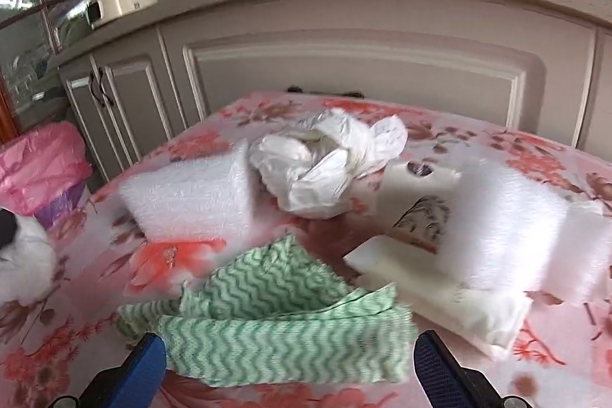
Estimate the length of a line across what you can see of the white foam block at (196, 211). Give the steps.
Real size: about 5.7 cm
Edge pixels: (181, 161), (205, 239)
Size in the image = sqrt((205 - 181)^2 + (239 - 161)^2) = 82 px
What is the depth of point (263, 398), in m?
0.147
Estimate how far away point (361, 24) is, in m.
0.357
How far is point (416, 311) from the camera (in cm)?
15.6
